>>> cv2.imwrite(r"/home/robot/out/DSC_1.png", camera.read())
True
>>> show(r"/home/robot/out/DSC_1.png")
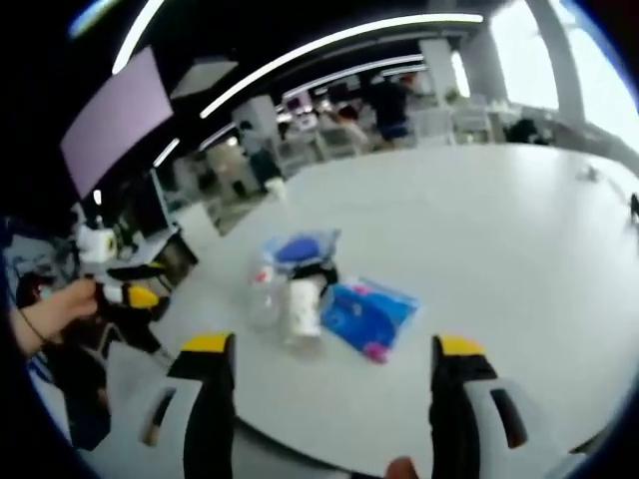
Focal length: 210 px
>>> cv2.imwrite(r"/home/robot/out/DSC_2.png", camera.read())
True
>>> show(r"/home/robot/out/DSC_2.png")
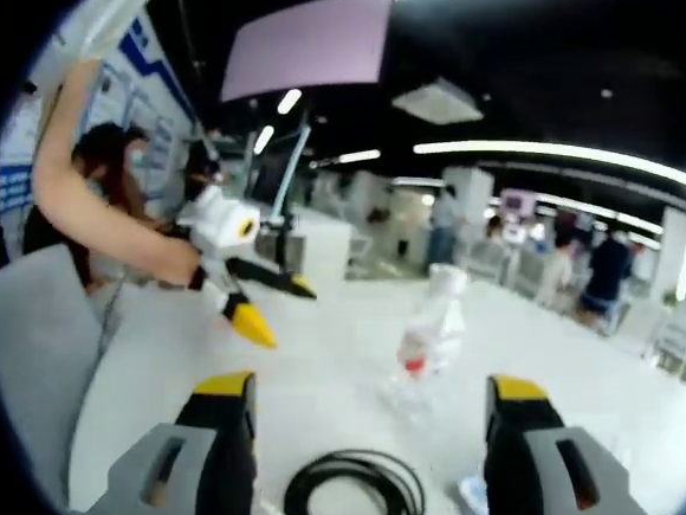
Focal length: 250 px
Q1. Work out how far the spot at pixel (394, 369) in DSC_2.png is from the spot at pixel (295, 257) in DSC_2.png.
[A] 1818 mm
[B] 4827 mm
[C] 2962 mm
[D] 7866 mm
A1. [A]

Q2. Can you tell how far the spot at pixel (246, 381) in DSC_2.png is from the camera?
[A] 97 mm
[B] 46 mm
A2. [A]

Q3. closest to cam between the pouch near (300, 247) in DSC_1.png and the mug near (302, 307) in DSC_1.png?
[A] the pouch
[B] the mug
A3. [B]

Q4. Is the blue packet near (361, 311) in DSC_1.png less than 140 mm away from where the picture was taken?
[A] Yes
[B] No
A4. [B]

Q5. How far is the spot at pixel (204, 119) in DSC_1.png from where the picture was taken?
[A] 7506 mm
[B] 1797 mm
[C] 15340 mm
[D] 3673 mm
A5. [D]

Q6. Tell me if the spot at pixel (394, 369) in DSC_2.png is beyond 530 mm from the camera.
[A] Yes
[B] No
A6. [B]

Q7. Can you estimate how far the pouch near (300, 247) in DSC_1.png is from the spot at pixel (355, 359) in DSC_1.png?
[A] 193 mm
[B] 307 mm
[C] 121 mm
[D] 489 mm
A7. [B]

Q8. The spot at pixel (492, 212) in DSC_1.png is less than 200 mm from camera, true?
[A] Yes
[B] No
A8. [B]

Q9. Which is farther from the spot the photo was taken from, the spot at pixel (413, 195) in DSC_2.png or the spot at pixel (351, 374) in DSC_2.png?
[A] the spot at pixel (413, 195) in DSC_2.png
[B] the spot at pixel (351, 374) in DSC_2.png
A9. [A]

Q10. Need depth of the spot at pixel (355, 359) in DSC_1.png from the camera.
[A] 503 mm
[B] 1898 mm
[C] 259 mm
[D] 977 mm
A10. [C]

